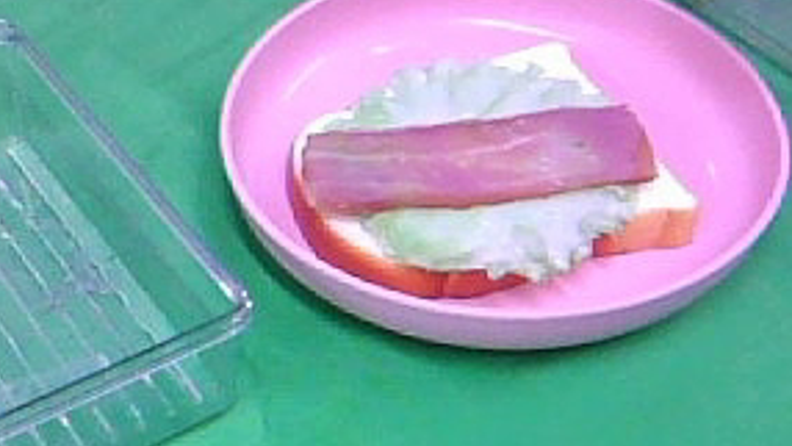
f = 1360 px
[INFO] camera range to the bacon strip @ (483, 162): 49.9 cm
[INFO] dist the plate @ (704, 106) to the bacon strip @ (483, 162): 10.9 cm
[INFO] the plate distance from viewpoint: 54.4 cm
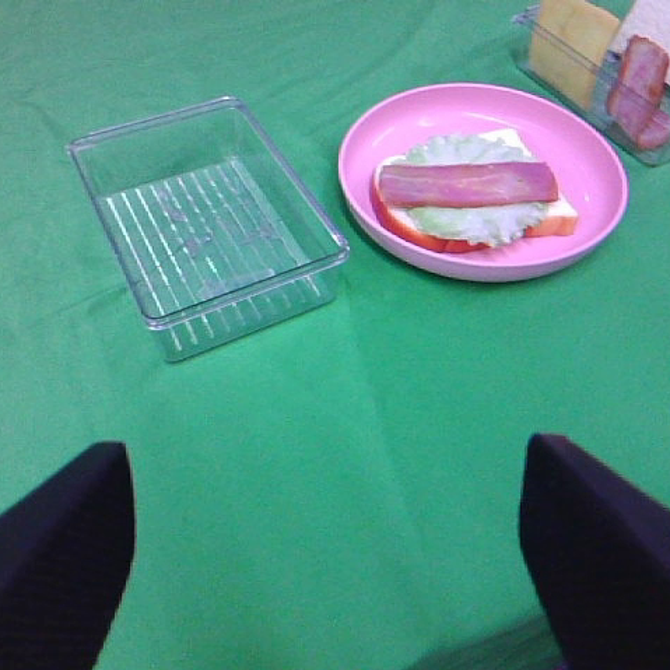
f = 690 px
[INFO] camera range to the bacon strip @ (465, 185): 49.8 cm
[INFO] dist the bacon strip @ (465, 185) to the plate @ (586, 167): 11.2 cm
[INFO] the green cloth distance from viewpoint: 39.3 cm
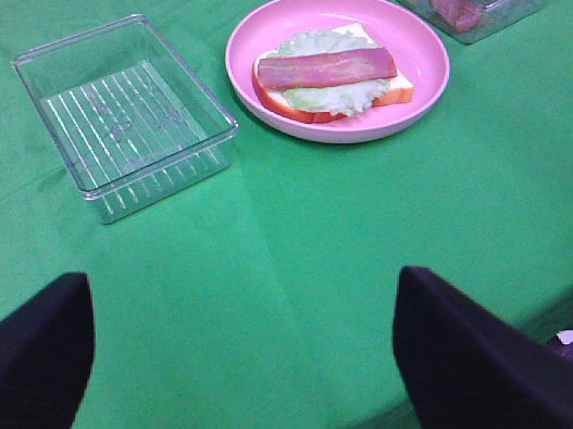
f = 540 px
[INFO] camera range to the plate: 54.4 cm
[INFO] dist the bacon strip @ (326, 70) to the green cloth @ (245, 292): 22.5 cm
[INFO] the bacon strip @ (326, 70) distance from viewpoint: 49.9 cm
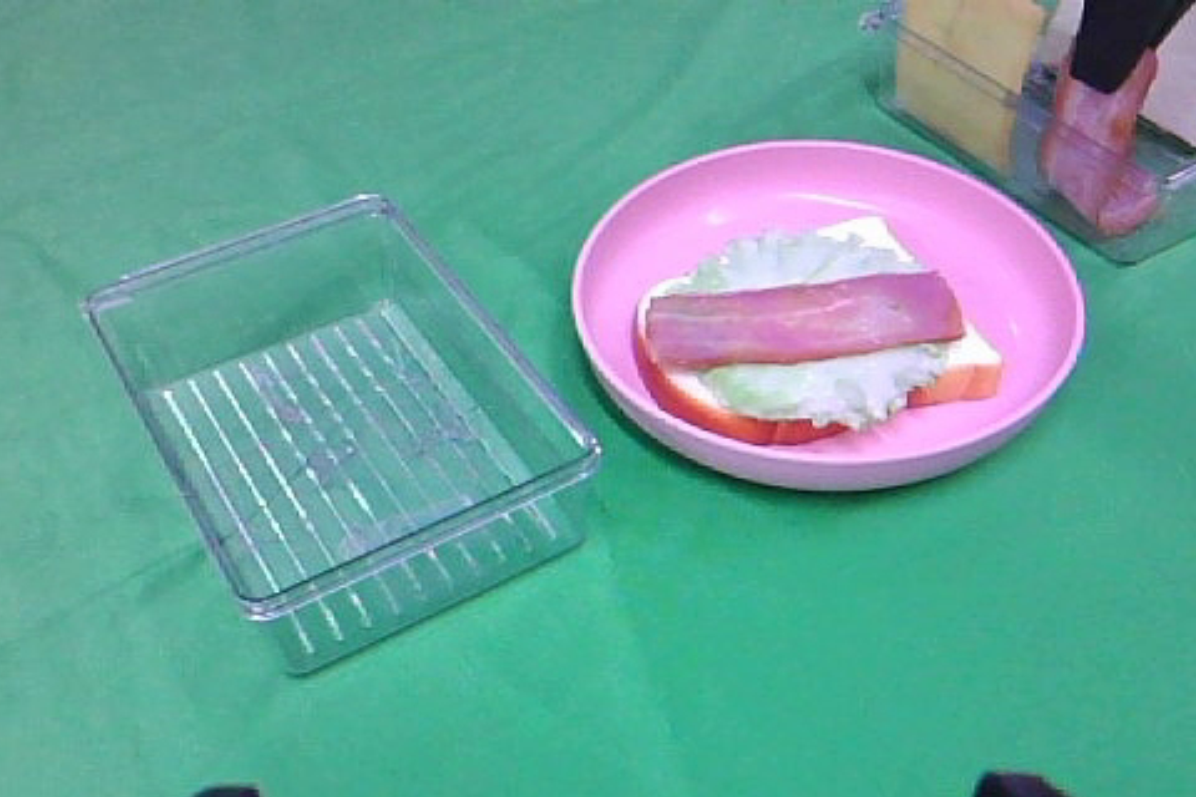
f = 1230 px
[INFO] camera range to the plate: 54.1 cm
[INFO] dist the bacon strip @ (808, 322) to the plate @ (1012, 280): 10.8 cm
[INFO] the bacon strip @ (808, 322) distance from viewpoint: 49.9 cm
